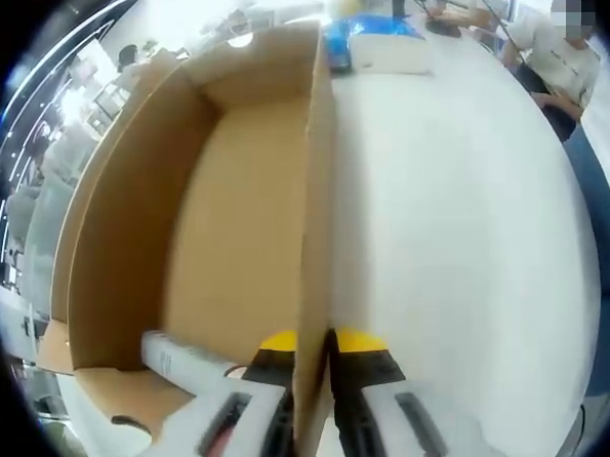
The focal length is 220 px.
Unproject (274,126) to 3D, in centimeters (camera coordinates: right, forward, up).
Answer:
(-3.0, 19.1, 9.8)

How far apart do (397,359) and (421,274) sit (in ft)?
0.19

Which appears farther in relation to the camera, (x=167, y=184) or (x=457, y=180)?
(x=167, y=184)

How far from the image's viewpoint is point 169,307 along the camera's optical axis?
0.15 m

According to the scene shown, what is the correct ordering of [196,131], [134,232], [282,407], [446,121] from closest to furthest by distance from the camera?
[282,407]
[134,232]
[446,121]
[196,131]

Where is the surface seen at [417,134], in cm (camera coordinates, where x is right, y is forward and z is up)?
(10.1, 16.6, 8.7)

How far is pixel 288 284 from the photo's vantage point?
0.14 meters

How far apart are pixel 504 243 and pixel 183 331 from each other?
0.865 ft

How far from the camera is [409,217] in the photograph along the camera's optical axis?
0.463 feet

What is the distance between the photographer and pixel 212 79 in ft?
0.55

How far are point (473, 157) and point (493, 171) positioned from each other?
0.02 metres

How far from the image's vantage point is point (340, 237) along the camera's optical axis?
0.15m

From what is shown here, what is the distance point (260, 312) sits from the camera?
134mm

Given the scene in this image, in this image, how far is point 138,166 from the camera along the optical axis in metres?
0.14

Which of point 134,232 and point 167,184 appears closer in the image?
point 134,232

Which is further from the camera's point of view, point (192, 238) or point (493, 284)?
point (192, 238)

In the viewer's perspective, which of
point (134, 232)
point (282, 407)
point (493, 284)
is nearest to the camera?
point (282, 407)

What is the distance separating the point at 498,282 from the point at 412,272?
0.07m

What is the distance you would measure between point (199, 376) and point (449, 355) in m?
0.16

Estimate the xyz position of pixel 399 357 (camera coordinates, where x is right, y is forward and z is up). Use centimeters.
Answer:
(5.8, 11.0, -8.1)

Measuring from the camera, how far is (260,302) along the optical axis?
136 millimetres

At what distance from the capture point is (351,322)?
126 millimetres

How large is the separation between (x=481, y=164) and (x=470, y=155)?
14mm
